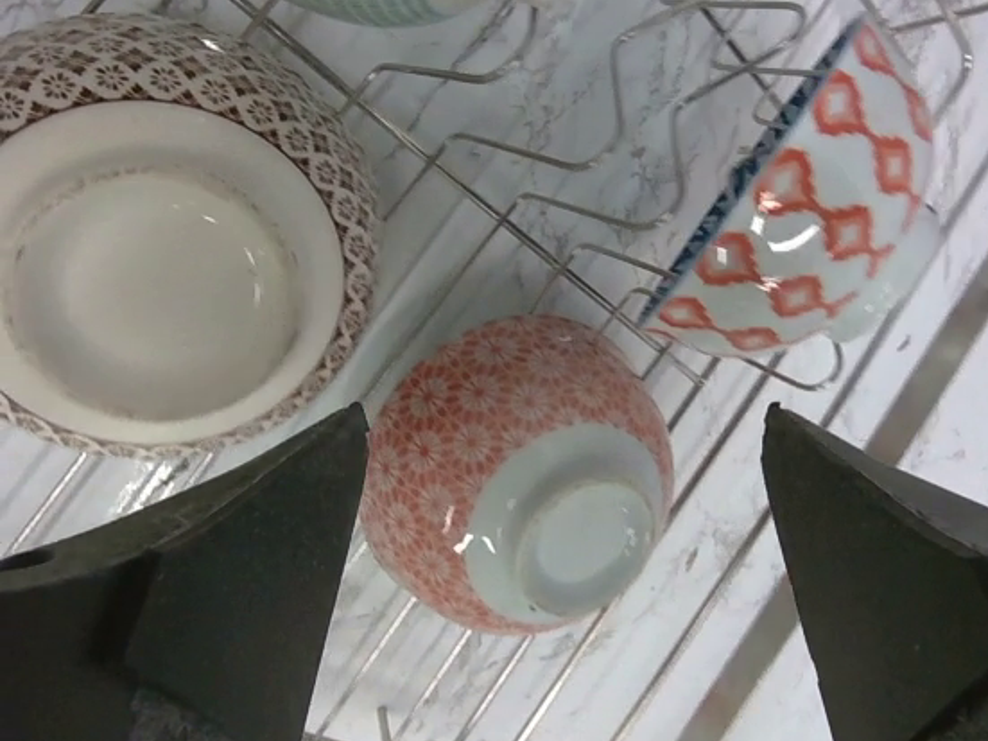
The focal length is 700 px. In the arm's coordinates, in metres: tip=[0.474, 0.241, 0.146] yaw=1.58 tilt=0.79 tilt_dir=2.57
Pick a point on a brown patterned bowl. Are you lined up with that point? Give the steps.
Brown patterned bowl: at (189, 201)
Spot straight below the gripper: (399, 318)
Offset right in the picture ~ -0.064 m
Offset up in the picture ~ 0.047 m
Picture right, in the arm's axes = (cos(yaw), sin(yaw)) = (cos(1.58), sin(1.58)) = (-0.009, 1.000)
Picture up, in the arm's axes = (-sin(yaw), cos(yaw)) = (-1.000, -0.009)
Move = offset right * picture right + offset up * picture up = -0.064 * (-0.009, 1.000) + 0.047 * (-1.000, -0.009) = (-0.046, -0.064) m
Goal = tip + move = (0.474, 0.241) + (-0.046, -0.064) = (0.428, 0.177) m
Distance to move = sqrt((-0.046)**2 + (-0.064)**2) = 0.079 m
Lined up (within 0.02 m)? 0.079 >= 0.02, so no
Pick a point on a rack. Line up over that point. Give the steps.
Rack: at (719, 2)
Spot straight below the gripper: (399, 318)
Offset right in the picture ~ 0.139 m
Offset up in the picture ~ 0.119 m
Picture right, in the arm's axes = (cos(yaw), sin(yaw)) = (cos(1.58), sin(1.58)) = (-0.009, 1.000)
Picture up, in the arm's axes = (-sin(yaw), cos(yaw)) = (-1.000, -0.009)
Move = offset right * picture right + offset up * picture up = 0.139 * (-0.009, 1.000) + 0.119 * (-1.000, -0.009) = (-0.120, 0.138) m
Goal = tip + move = (0.474, 0.241) + (-0.120, 0.138) = (0.354, 0.379) m
Distance to move = sqrt((-0.120)**2 + 0.138**2) = 0.183 m
Already lined up (within 0.02 m)? 0.183 >= 0.02, so no
